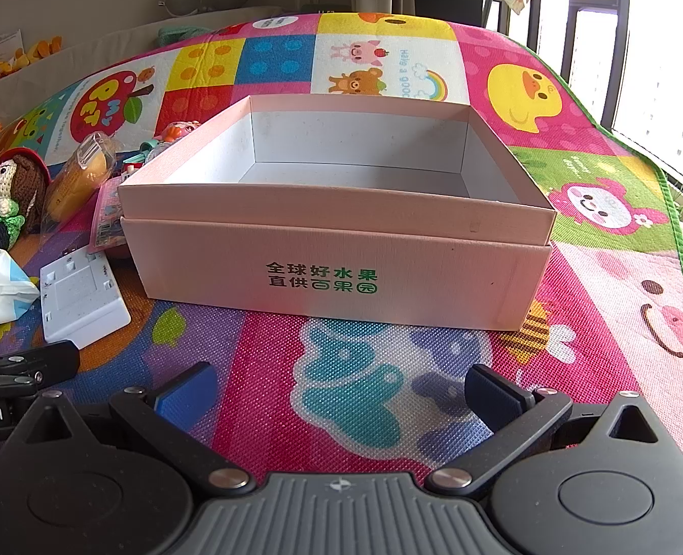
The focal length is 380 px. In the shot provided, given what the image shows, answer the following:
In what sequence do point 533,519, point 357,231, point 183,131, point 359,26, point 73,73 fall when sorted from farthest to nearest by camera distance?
point 73,73 > point 359,26 > point 183,131 > point 357,231 > point 533,519

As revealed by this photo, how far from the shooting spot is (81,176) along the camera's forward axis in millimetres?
232

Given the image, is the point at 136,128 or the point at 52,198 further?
the point at 136,128

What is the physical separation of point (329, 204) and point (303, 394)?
0.257ft

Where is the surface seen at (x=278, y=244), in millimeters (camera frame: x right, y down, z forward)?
(-27, -14, 160)

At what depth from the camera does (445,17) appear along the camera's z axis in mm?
835

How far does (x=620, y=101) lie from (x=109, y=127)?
2.81 meters

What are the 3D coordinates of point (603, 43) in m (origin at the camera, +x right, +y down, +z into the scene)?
(1.862, -1.661, 1.809)

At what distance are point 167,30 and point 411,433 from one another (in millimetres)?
1242

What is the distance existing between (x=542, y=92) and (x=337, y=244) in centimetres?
46.1

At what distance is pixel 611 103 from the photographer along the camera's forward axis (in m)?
1.88

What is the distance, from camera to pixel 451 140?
0.994ft

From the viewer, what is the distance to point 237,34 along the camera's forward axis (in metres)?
0.46

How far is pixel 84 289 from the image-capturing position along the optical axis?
0.560ft

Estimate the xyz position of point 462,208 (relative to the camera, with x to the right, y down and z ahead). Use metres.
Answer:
(0.047, -0.027, 0.140)

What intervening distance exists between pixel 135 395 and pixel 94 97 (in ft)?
1.84

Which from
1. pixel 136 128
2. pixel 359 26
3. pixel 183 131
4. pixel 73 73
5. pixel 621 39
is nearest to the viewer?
pixel 183 131

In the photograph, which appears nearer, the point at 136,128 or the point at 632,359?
the point at 632,359

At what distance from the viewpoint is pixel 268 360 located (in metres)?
0.16

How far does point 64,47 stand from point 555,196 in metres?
1.77

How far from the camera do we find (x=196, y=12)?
3.155ft

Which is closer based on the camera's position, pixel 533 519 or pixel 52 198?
pixel 533 519

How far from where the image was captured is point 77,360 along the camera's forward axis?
0.486 feet
